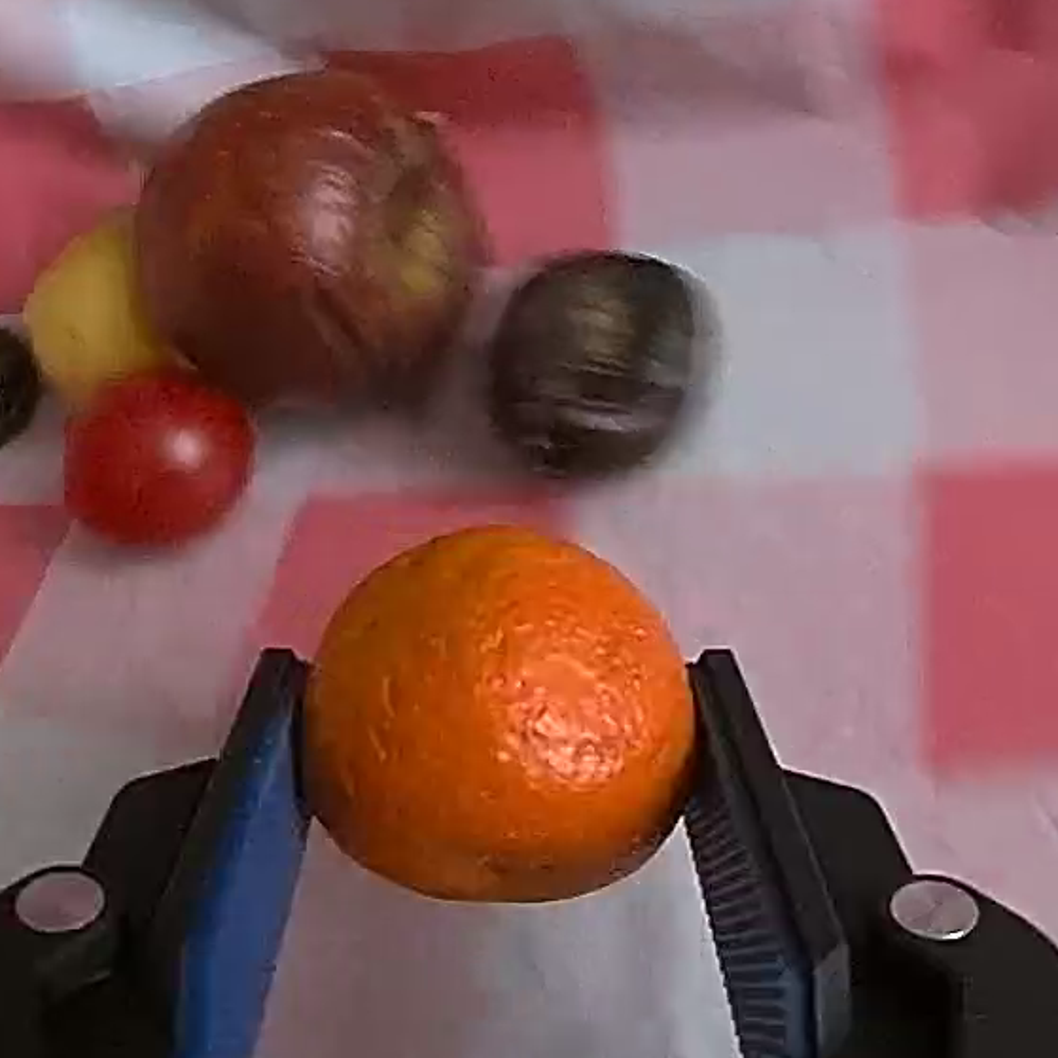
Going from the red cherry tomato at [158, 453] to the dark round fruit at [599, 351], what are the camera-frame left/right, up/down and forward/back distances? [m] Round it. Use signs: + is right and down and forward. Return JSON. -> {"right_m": 0.08, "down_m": -0.02, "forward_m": -0.02}
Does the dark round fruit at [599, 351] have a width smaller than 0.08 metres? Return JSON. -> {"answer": true}
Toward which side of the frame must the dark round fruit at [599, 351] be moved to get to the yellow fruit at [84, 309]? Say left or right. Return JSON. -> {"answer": "left"}
